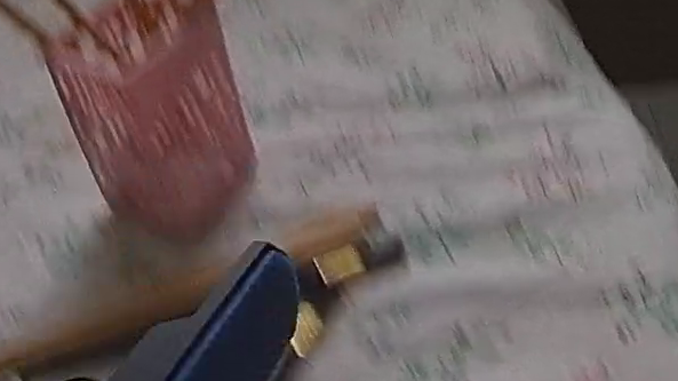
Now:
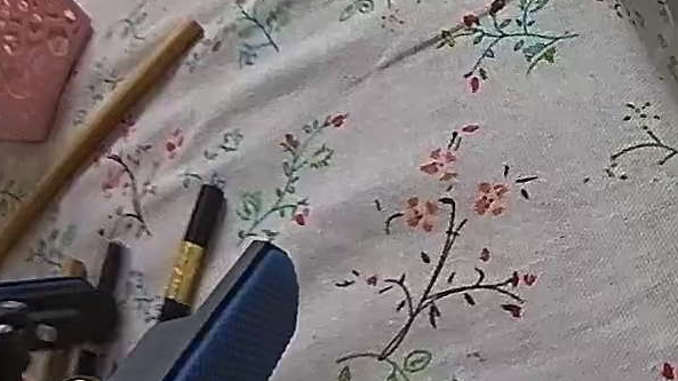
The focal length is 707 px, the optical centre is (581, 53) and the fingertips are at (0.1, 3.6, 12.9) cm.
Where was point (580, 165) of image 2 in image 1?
out of view
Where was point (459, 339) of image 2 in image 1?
out of view
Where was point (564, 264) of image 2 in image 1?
out of view
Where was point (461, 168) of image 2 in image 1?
out of view
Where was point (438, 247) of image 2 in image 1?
out of view
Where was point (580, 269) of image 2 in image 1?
out of view
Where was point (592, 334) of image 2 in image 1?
out of view
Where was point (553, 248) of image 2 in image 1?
out of view
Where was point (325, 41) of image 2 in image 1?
[499, 270]
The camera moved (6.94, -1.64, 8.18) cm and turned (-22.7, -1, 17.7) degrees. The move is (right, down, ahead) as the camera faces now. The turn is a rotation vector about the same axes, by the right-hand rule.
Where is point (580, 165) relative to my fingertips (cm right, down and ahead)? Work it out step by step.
In image 1: out of view, so can't triangulate
Depth by eye ~ 18.5 cm
Right of the camera = (x - centre x) * depth / focal length = (580 - 581) * 18.5 / 707 = 0.0 cm
Down from the camera = (y - centre y) * depth / focal length = (165 - 53) * 18.5 / 707 = 2.9 cm
Offset = (right, down, depth) - fingertips = (0.0, 2.9, 18.5) - (0.1, 3.6, 12.9) = (-0.1, -0.7, 5.6) cm
Between the fingers? no
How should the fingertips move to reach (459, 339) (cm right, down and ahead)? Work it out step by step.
In image 1: out of view, so can't triangulate
Depth by eye ~ 16.5 cm
Right of the camera ~ -3.1 cm
Down from the camera ~ 7.2 cm
Offset = (right, down, depth) - fingertips = (-3.1, 7.2, 16.5) - (0.1, 3.6, 12.9) = (-3.2, 3.6, 3.6) cm
Between the fingers? no
